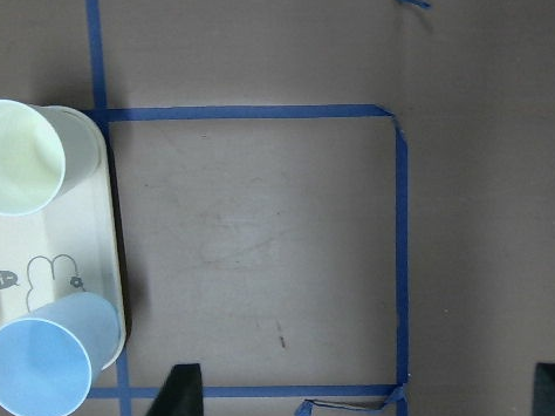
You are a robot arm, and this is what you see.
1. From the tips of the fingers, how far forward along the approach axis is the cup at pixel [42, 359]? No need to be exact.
About 258 mm.
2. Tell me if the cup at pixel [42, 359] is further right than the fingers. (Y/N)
N
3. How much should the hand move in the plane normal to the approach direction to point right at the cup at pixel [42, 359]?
Left: 244 mm and down: 116 mm.
